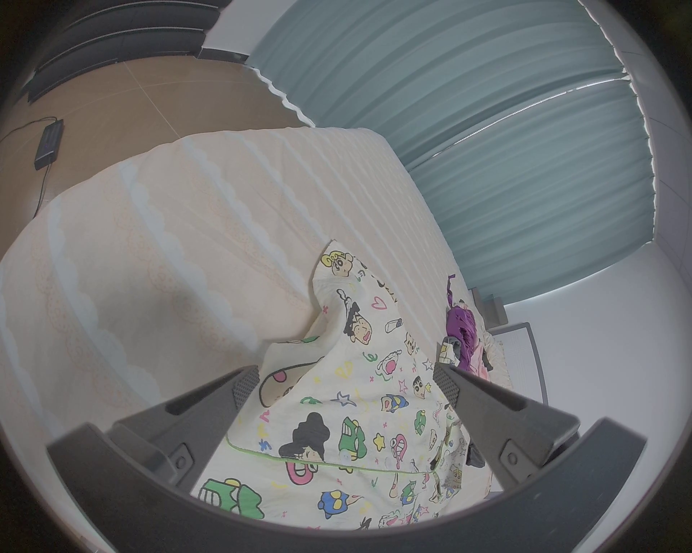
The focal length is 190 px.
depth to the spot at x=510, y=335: 54.1 inches
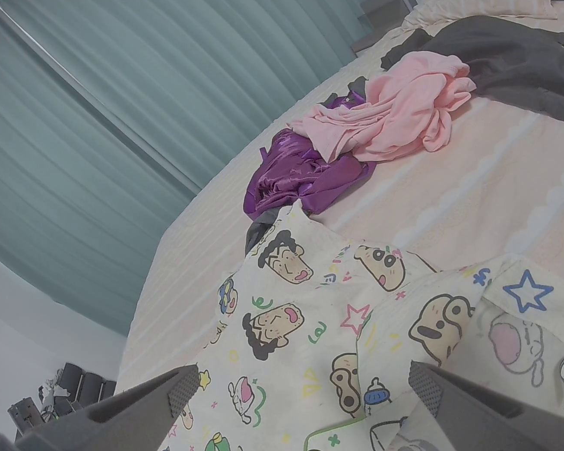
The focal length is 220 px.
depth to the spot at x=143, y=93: 42.9 inches
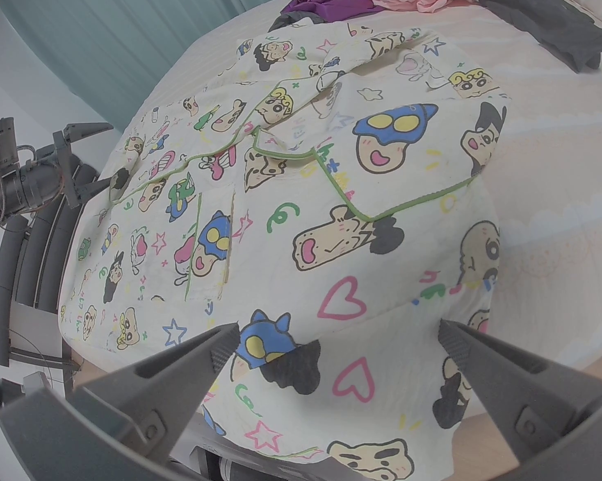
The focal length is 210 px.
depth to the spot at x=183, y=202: 7.5 inches
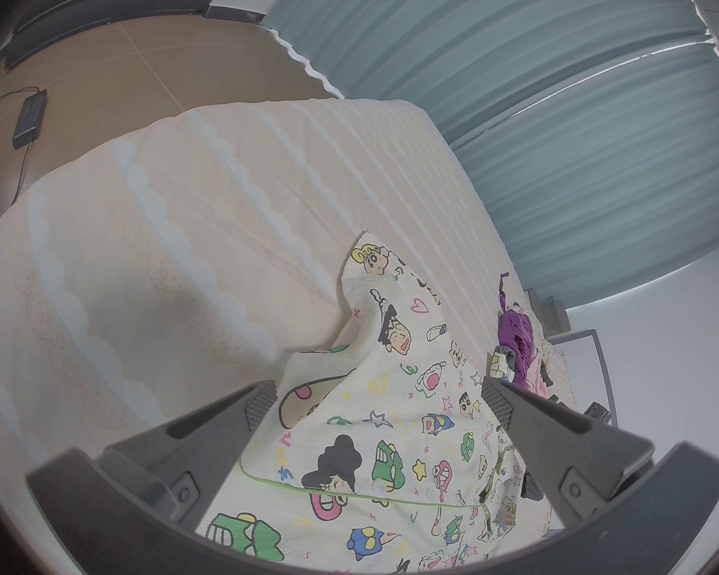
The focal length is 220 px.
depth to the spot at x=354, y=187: 10.4 inches
